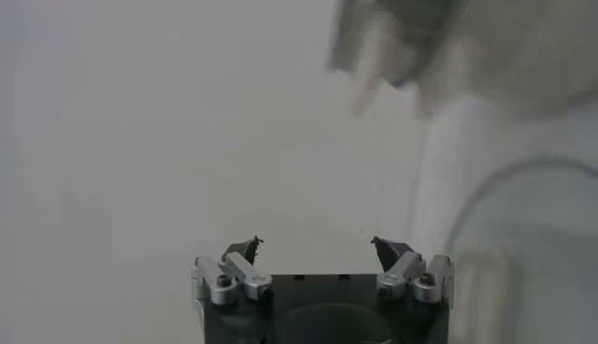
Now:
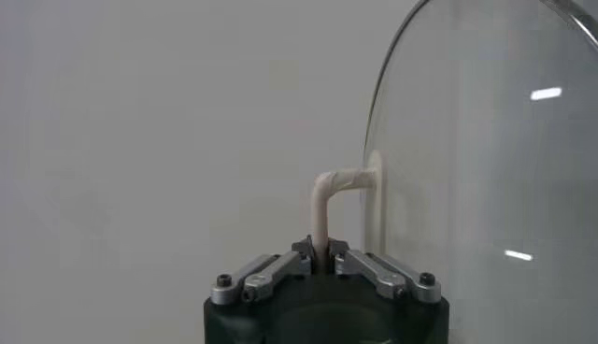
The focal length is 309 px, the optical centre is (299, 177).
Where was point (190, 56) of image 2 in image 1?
[187, 84]
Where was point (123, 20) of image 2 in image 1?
[133, 41]
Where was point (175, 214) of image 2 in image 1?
[149, 220]
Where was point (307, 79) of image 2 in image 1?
[285, 123]
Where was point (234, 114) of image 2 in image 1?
[218, 141]
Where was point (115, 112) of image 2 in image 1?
[110, 121]
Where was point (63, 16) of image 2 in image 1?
[77, 26]
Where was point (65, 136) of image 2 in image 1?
[58, 133]
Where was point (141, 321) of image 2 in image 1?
[98, 313]
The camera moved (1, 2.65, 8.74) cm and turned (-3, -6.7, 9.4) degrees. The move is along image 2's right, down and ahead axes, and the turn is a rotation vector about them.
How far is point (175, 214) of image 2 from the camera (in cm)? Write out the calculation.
Same point in image 1: (149, 220)
Lens distortion: small
Without the rotation = (149, 220) rotated by (3, 6.7, -9.4) degrees = (199, 222)
Disparity in x = 199 - 175 = 24 px
Pixels from centre = 199 - 299 = -100 px
Depth = (focal length * move right - pixels from centre * move ahead) / disparity = (309 * 1 - (-100) * 8.74) / 24 = (309 - (-874)) / 24 = 1183 / 24 = 49.3 cm
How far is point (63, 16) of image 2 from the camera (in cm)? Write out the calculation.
Same point in image 1: (77, 26)
Lens distortion: small
Without the rotation = (77, 26) rotated by (3, 6.7, -9.4) degrees = (102, 52)
Disparity in x = 102 - 63 = 39 px
Pixels from centre = 102 - 299 = -197 px
Depth = (focal length * move right - pixels from centre * move ahead) / disparity = (309 * 1 - (-197) * 8.74) / 39 = (309 - (-1721.78)) / 39 = 2030.78 / 39 = 52.1 cm
